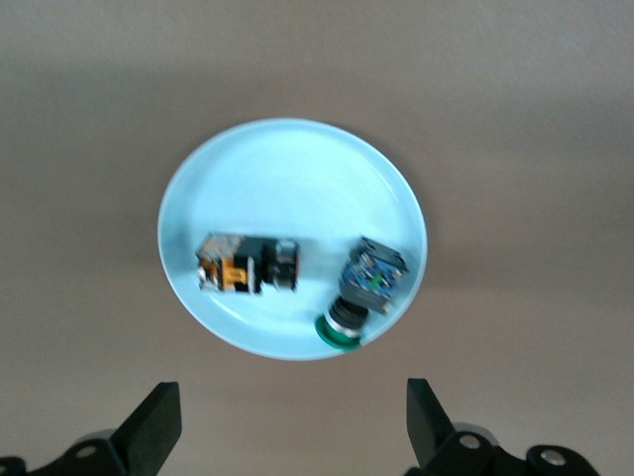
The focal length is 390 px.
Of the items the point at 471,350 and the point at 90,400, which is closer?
the point at 471,350

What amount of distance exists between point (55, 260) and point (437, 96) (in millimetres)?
301

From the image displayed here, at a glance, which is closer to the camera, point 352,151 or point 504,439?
point 352,151

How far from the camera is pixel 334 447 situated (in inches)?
14.93

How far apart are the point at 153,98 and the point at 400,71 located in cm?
15.5

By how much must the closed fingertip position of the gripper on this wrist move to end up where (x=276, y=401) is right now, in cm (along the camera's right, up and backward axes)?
(-3.0, -8.4, -18.9)

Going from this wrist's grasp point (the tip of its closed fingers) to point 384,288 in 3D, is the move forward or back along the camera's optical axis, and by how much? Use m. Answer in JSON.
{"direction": "forward", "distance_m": 0.098}

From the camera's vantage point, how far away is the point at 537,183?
0.258m

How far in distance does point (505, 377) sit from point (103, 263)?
1.140 ft

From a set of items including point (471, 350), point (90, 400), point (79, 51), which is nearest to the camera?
point (79, 51)

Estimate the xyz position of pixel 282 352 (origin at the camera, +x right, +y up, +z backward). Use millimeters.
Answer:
(-30, -88, -306)

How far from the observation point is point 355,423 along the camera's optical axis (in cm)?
36.4

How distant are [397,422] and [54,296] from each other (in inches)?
12.60

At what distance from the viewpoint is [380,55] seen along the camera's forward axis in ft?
0.744

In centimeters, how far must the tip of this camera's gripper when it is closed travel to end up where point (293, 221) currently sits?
13.4

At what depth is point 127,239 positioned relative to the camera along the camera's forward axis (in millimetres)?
284

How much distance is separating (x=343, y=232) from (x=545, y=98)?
0.153 meters

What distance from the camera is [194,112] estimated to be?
24.4cm

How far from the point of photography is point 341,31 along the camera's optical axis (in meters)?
0.222

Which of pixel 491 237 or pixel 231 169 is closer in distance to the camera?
pixel 231 169

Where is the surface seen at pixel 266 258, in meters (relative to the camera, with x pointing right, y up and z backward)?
(-0.035, -0.011, -0.256)

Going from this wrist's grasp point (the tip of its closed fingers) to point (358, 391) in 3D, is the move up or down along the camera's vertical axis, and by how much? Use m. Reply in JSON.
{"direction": "down", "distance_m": 0.072}

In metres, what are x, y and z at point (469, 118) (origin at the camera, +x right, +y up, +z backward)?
(0.094, 0.078, -0.241)

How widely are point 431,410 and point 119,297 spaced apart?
27.1 cm

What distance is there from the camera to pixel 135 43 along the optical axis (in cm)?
22.7

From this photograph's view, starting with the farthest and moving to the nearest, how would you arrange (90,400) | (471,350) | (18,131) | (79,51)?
(90,400) > (471,350) > (18,131) > (79,51)

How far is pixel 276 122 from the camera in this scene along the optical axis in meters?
0.228
